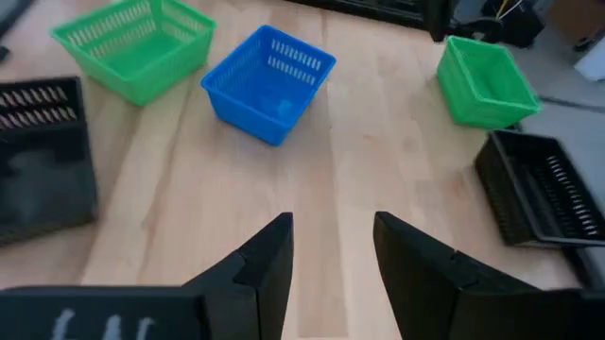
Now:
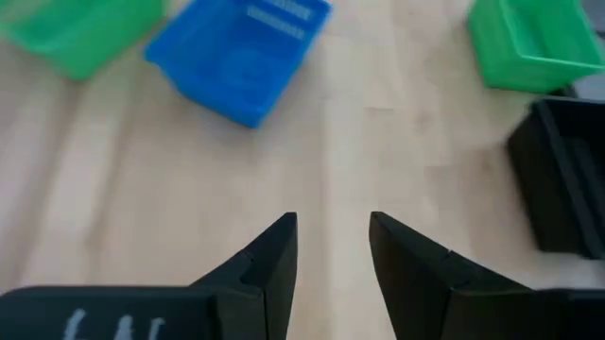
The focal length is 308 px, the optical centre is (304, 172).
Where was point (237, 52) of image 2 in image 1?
[261, 91]
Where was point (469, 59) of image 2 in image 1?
[440, 103]
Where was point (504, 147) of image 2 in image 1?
[473, 169]
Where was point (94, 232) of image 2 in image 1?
[151, 219]
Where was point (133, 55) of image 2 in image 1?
[181, 89]
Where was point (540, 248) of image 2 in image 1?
[508, 246]
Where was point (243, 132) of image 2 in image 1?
[268, 149]
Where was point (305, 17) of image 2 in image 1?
[316, 67]
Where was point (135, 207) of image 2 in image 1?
[184, 201]
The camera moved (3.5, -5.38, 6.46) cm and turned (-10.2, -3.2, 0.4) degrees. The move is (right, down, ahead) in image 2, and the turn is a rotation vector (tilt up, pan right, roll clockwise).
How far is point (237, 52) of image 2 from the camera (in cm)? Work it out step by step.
Same point in image 1: (261, 91)
Lens distortion: small
With the camera's turn undone = (261, 91) rotated by (10.2, 3.2, -0.4) degrees = (275, 30)
Disparity in x = 275 - 237 = 38 px
Pixels from centre = 275 - 304 = -29 px
Depth = (focal length * move right - pixels from centre * move ahead) / disparity = (308 * 3.5 - (-29) * 6.46) / 38 = (1078 - (-187.34)) / 38 = 1265.34 / 38 = 33.3 cm
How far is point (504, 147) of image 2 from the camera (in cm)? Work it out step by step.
Same point in image 1: (473, 169)
Lens distortion: small
With the camera's turn undone = (473, 169) rotated by (10.2, 3.2, -0.4) degrees = (499, 111)
Disparity in y = 111 - 147 = -36 px
Pixels from centre = 111 - 172 = -61 px
Depth = (focal length * move down - pixels from centre * move ahead) / disparity = (308 * (-5.38) - (-61) * 6.46) / (-36) = (-1657.04 - (-394.06)) / (-36) = -1262.98 / (-36) = 35.1 cm
